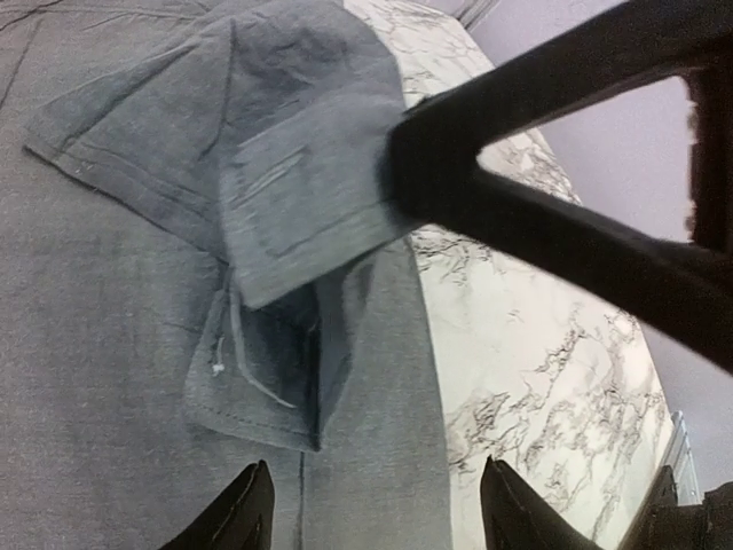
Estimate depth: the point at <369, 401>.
The depth of the point at <369, 401> is 198 mm.
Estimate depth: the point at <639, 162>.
The depth of the point at <639, 162> is 418 mm.
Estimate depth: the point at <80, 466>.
The depth of the point at <80, 466> is 119 mm.
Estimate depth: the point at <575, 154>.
The depth of the point at <575, 154> is 487 mm.
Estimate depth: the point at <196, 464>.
The depth of the point at <196, 464> is 145 mm.
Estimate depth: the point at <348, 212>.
The depth of the point at <348, 212> is 64 mm.
